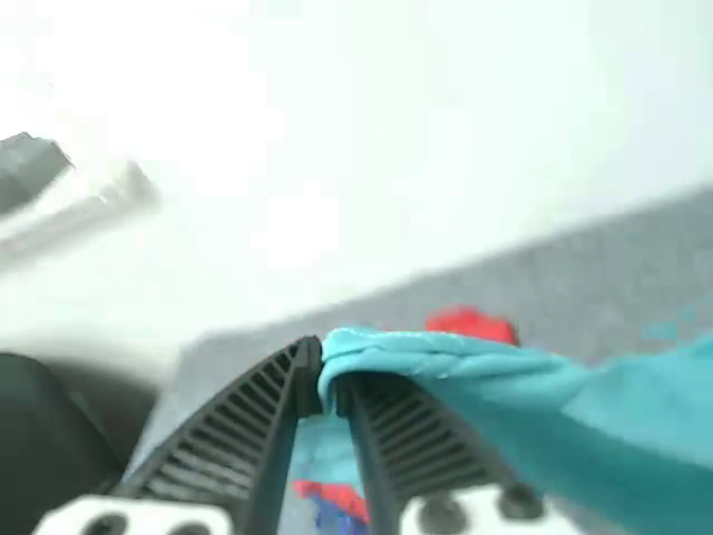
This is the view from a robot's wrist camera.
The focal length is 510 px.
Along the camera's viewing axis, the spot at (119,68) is 44.8 cm out.
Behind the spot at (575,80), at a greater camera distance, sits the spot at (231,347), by 17.3 cm.
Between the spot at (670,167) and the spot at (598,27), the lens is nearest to the spot at (598,27).
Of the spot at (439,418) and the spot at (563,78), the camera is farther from the spot at (563,78).
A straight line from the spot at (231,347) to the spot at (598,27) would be 51.1 cm long.
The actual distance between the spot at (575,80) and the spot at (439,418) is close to 45.4 cm.
